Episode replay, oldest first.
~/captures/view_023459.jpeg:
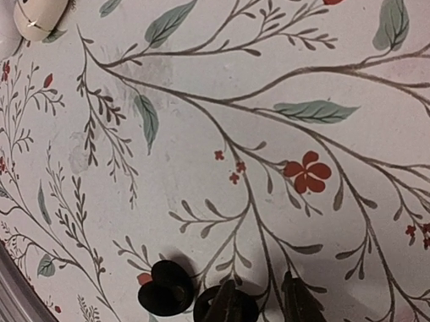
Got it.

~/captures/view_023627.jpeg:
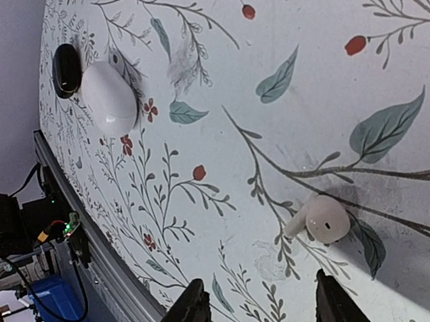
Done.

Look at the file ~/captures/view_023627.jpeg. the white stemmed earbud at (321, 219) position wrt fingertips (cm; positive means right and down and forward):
(2.1, -2.1, 1.5)
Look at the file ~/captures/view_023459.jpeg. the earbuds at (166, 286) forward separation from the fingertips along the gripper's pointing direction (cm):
0.9
